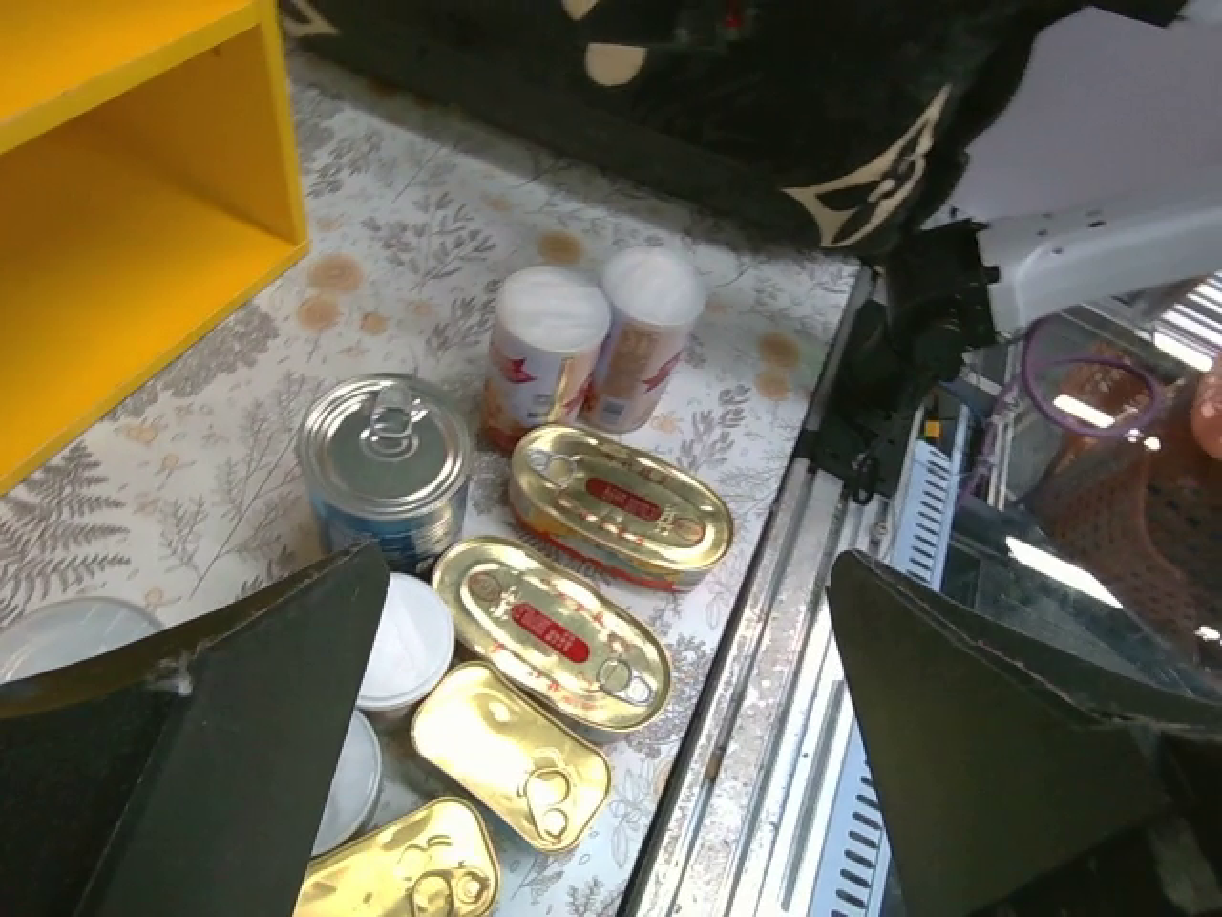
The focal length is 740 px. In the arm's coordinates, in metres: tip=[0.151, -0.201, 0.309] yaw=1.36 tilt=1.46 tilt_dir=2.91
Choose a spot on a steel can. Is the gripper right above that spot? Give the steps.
Steel can: pixel (384, 440)
Going straight down, the gripper lands at: (481, 788)
Error right in the image: about -0.069 m
Error up in the image: about 0.149 m
Image right, in the arm's axes = (cos(yaw), sin(yaw)) = (cos(1.36), sin(1.36)) = (0.209, 0.978)
Image up, in the arm's axes = (-sin(yaw), cos(yaw)) = (-0.978, 0.209)
Move = error right * image right + error up * image up = -0.069 * (0.209, 0.978) + 0.149 * (-0.978, 0.209) = (-0.160, -0.036) m
Target = tip + move = (0.151, -0.201) + (-0.160, -0.036) = (-0.009, -0.237) m
Length of the move = sqrt((-0.160)^2 + (-0.036)^2) = 0.164 m
Lined up (within 0.02 m)? 0.164 >= 0.02, so no
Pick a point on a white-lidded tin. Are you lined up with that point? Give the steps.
White-lidded tin: pixel (413, 644)
Going straight down, the gripper lands at: (481, 788)
Error right in the image: about -0.040 m
Error up in the image: about 0.059 m
Image right, in the arm's axes = (cos(yaw), sin(yaw)) = (cos(1.36), sin(1.36)) = (0.209, 0.978)
Image up, in the arm's axes = (-sin(yaw), cos(yaw)) = (-0.978, 0.209)
Move = error right * image right + error up * image up = -0.040 * (0.209, 0.978) + 0.059 * (-0.978, 0.209) = (-0.066, -0.027) m
Target = tip + move = (0.151, -0.201) + (-0.066, -0.027) = (0.085, -0.228) m
Length of the move = sqrt((-0.066)^2 + (-0.027)^2) = 0.071 m
Lined up (within 0.02 m)? 0.071 >= 0.02, so no
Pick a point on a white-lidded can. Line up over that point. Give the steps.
White-lidded can: pixel (554, 316)
Going straight down, the gripper lands at: (481, 788)
Error right in the image: about 0.010 m
Error up in the image: about 0.238 m
Image right, in the arm's axes = (cos(yaw), sin(yaw)) = (cos(1.36), sin(1.36)) = (0.209, 0.978)
Image up, in the arm's axes = (-sin(yaw), cos(yaw)) = (-0.978, 0.209)
Move = error right * image right + error up * image up = 0.010 * (0.209, 0.978) + 0.238 * (-0.978, 0.209) = (-0.231, 0.060) m
Target = tip + move = (0.151, -0.201) + (-0.231, 0.060) = (-0.080, -0.141) m
Length of the move = sqrt((-0.231)^2 + 0.060^2) = 0.239 m
Lined up before the move (within 0.02 m)? 0.239 >= 0.02, so no
